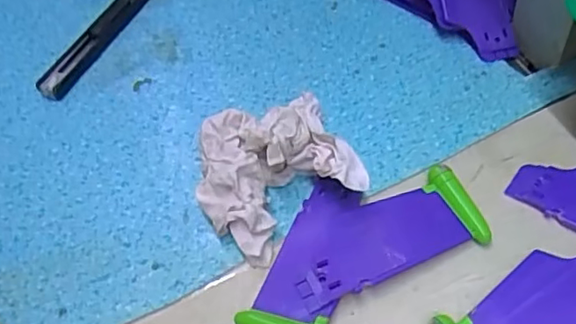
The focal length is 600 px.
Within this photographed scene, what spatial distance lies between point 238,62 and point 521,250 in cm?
19.0

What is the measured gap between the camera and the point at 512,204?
0.284m

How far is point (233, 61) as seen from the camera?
0.358m

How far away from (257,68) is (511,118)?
14.5 cm

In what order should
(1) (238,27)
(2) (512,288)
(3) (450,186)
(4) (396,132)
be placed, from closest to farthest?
1. (2) (512,288)
2. (3) (450,186)
3. (4) (396,132)
4. (1) (238,27)

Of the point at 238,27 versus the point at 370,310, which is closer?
the point at 370,310

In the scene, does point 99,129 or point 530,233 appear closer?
point 530,233

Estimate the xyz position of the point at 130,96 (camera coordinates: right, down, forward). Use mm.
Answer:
(-88, -37, 351)

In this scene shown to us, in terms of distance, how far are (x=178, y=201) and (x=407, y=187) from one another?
0.113 metres

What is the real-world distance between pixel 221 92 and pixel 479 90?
14.3cm

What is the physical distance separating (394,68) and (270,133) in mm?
102

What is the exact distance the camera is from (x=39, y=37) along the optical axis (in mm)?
382

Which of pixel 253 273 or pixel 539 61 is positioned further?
pixel 539 61

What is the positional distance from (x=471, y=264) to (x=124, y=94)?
213 mm

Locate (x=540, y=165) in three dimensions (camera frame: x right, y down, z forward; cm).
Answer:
(12.4, 0.2, 28.8)

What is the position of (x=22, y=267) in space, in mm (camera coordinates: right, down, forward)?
(-124, 50, 292)

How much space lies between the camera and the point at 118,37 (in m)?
0.378

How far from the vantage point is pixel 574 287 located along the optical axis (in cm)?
24.9

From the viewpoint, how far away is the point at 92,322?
0.885 ft

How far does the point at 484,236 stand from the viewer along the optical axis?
26.8 centimetres

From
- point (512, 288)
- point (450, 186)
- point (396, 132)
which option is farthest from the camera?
point (396, 132)

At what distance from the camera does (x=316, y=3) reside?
1.248 feet

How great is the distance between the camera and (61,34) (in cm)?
38.1
